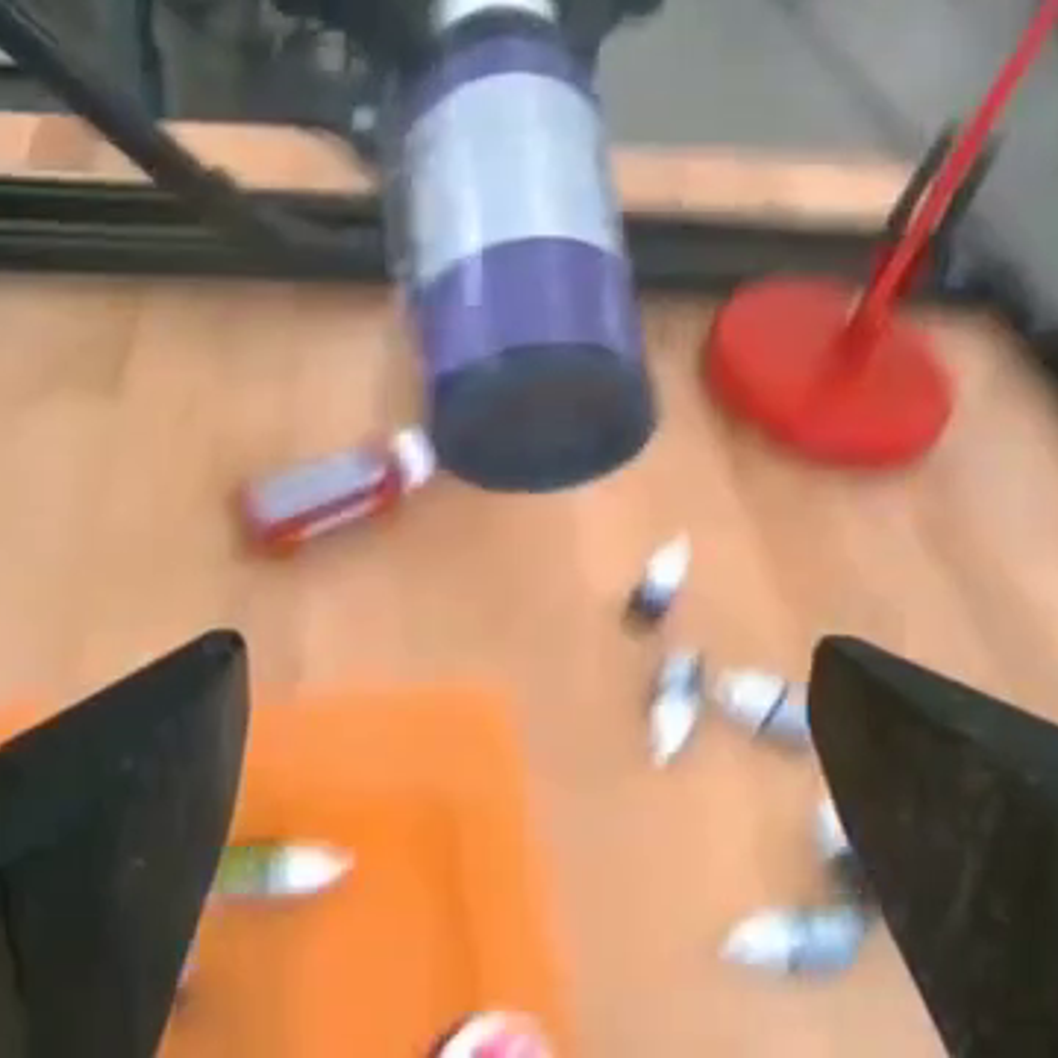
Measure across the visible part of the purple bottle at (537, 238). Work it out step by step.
Actual span: about 3.6 cm
Endpoints: (394, 267), (622, 221)
Span in pixels = sqrt((622 - 394)^2 + (267 - 221)^2) = 233 px
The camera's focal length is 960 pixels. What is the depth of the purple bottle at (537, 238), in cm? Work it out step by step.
Distance = focal length * actual span / span in pixels = 960 * 3.6 / 233 = 14.8 cm
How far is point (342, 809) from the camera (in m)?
0.38
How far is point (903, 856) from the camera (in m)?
0.09
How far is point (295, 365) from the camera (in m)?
0.54
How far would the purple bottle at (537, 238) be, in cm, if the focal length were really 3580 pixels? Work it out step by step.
Distance = focal length * actual span / span in pixels = 3580 * 3.6 / 233 = 55.3 cm
